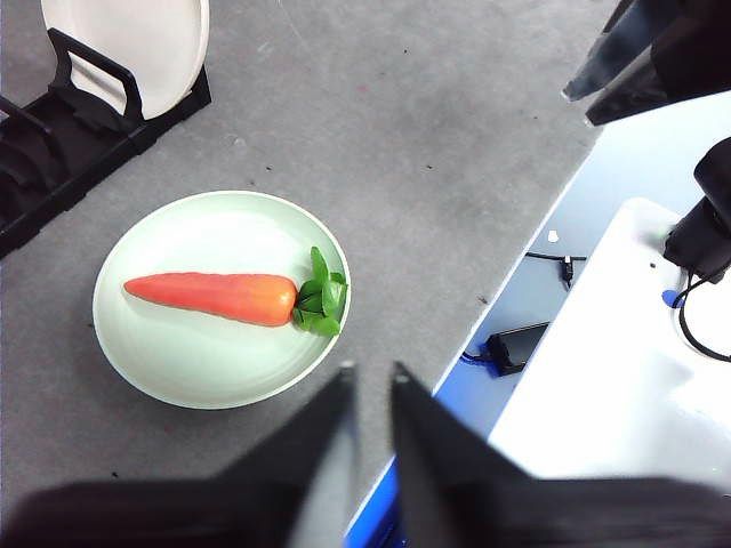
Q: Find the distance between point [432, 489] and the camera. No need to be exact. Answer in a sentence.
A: The depth of point [432, 489] is 8 cm.
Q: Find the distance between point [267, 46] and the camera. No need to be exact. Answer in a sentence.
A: The depth of point [267, 46] is 62 cm.
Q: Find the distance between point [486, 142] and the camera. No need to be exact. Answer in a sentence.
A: The depth of point [486, 142] is 57 cm.
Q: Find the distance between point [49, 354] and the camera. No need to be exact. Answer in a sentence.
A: The depth of point [49, 354] is 40 cm.
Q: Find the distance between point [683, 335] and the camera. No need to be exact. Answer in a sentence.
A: The depth of point [683, 335] is 47 cm.
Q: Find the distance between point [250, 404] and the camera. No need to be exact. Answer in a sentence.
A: The depth of point [250, 404] is 40 cm.
